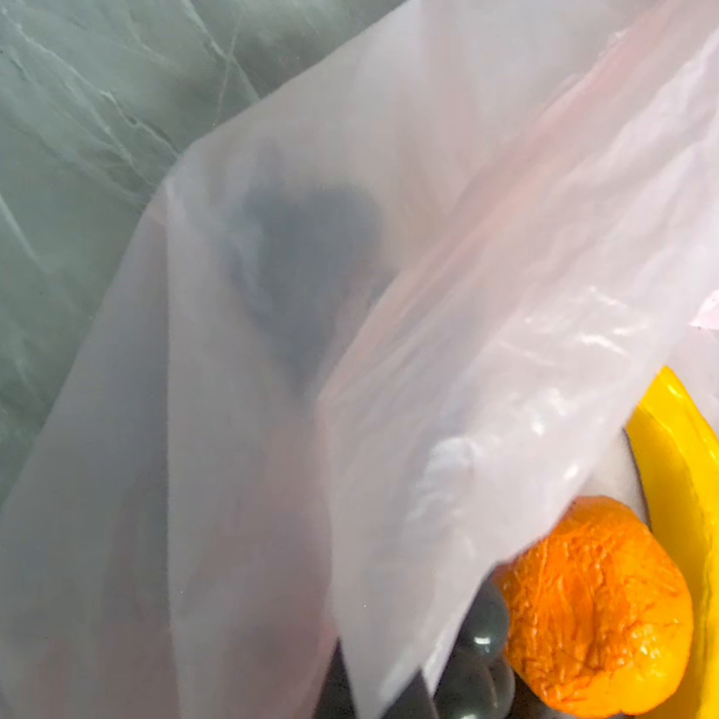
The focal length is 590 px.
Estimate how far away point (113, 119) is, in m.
0.159
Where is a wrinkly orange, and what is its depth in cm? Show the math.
Position in the image: (595, 590)
Opposite edges: (529, 687), (668, 555)
Span in pixels = sqrt((668 - 529)^2 + (687 - 555)^2) = 192 px
True span: about 5.2 cm
Depth = focal length * true span / span in pixels = 590 * 5.2 / 192 = 16.0 cm
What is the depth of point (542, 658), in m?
0.156
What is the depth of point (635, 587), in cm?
15.8
